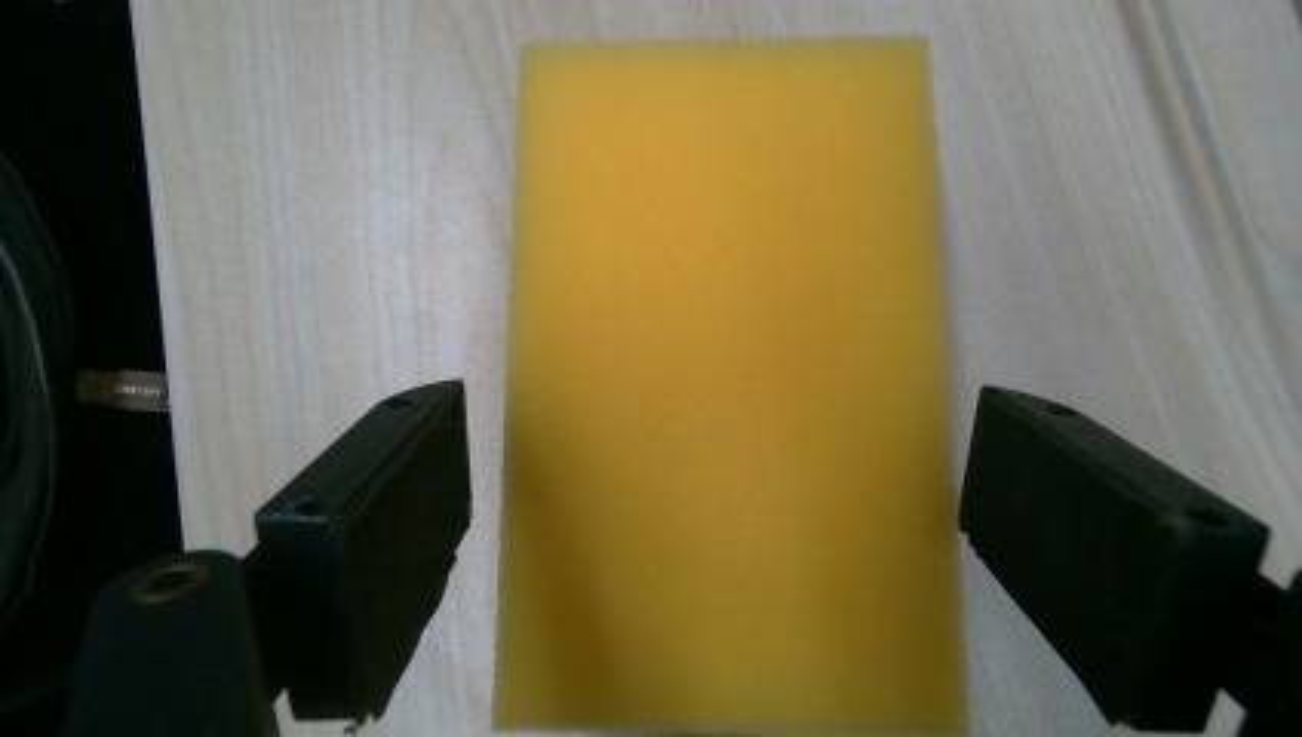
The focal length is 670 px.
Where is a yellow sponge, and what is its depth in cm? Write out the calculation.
Pixel: (729, 557)
Edges: (508, 386), (944, 386)
Size in pixels = 944 - 508 = 436 px
True size ~ 5.7 cm
Depth = focal length * true size / size in pixels = 670 * 5.7 / 436 = 8.8 cm
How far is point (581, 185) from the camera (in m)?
0.09
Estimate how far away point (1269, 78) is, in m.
0.14
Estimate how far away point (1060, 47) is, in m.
0.14
